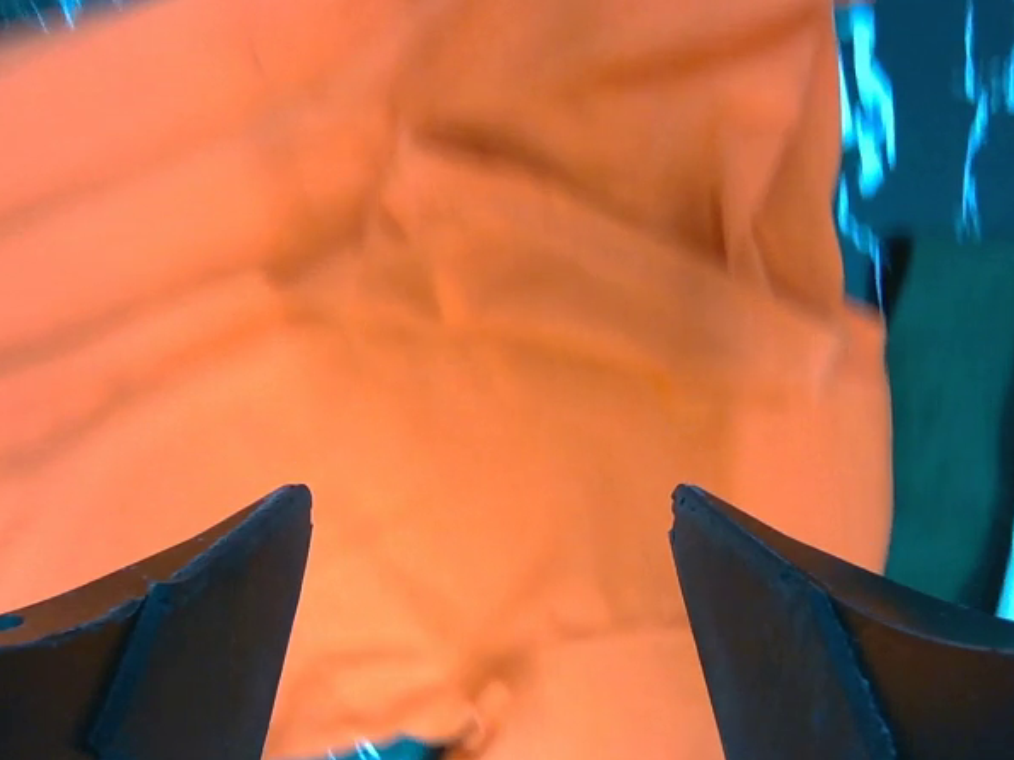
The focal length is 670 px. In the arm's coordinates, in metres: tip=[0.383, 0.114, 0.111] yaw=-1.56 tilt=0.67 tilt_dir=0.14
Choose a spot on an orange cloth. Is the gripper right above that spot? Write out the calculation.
Orange cloth: at (474, 268)
Going straight down, the gripper lands at: (517, 415)
Error right in the image ≈ -0.013 m
Error up in the image ≈ 0.052 m
Image right, in the arm's axes = (cos(yaw), sin(yaw)) = (cos(-1.56), sin(-1.56)) = (0.011, -1.000)
Image up, in the arm's axes = (-sin(yaw), cos(yaw)) = (1.000, 0.011)
Move = error right × image right + error up × image up = -0.013 × (0.011, -1.000) + 0.052 × (1.000, 0.011) = (0.052, 0.014) m
Target = tip + move = (0.383, 0.114) + (0.052, 0.014) = (0.435, 0.128) m
Distance to move = √(0.052² + 0.014²) = 0.054 m
Lined up (within 0.02 m)? 0.054 ≥ 0.02, so no
